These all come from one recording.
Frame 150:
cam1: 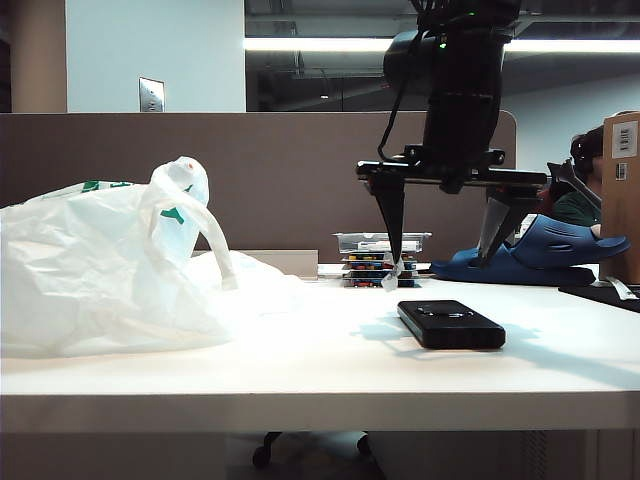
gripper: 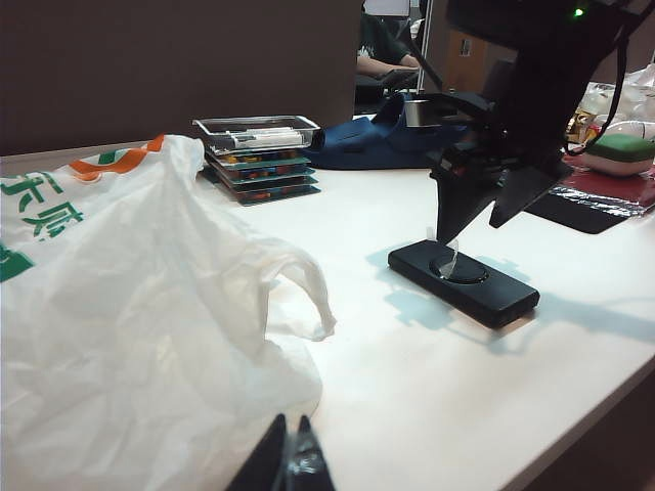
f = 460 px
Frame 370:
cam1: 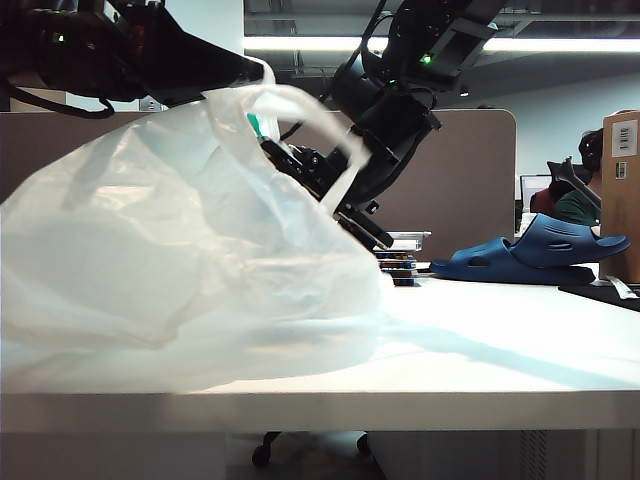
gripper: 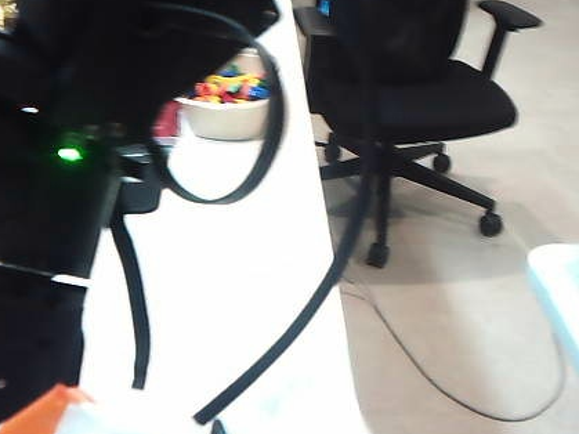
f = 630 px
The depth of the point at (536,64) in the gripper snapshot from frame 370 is 131.0 inches.
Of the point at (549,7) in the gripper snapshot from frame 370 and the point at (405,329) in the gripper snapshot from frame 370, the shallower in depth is the point at (405,329) in the gripper snapshot from frame 370.
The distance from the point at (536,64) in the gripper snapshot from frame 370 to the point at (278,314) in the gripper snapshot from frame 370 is 128.7 inches.
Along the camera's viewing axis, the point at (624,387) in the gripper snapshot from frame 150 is 13.9 inches out.
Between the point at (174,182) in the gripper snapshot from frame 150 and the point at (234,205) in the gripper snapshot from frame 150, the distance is 15.1 inches.
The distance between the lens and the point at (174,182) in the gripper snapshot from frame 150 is 10.1 inches.
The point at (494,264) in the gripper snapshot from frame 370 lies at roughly 71.4 inches from the camera.
